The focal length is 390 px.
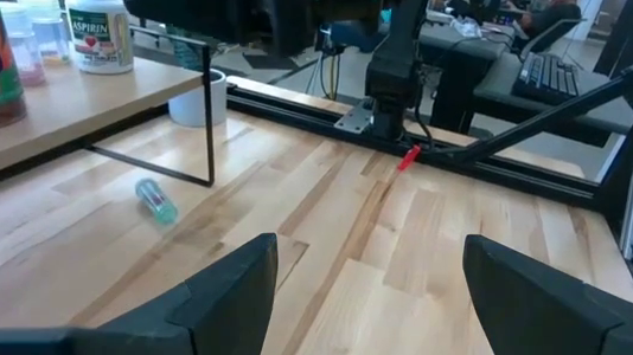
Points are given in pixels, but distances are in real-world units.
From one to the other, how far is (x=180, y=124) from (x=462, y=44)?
23.95 inches

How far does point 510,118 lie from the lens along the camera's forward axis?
81.2 cm

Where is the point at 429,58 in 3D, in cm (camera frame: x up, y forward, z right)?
(27.2, 86.5, 25.9)

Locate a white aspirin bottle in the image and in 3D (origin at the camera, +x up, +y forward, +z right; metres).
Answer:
(97, 20), at (0.145, 0.365, -0.201)

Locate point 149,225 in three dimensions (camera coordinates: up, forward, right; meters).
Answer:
(-0.052, 0.423, -0.179)

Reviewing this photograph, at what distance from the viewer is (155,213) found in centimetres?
42.9

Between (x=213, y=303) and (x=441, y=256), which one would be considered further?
(x=441, y=256)

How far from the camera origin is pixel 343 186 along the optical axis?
1.757 ft

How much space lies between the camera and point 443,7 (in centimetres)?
116.8

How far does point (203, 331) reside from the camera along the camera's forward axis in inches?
2.43

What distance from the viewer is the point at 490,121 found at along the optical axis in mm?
848

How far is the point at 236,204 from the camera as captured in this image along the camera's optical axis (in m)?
0.48

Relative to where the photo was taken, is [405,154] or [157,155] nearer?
[157,155]

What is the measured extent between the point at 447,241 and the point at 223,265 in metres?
0.41

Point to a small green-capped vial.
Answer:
(155,200)

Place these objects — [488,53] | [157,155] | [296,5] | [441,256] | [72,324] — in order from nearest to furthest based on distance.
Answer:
[296,5], [72,324], [441,256], [157,155], [488,53]

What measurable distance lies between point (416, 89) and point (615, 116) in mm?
498

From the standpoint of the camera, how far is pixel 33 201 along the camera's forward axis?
17.15 inches

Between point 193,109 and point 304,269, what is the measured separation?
0.36 metres
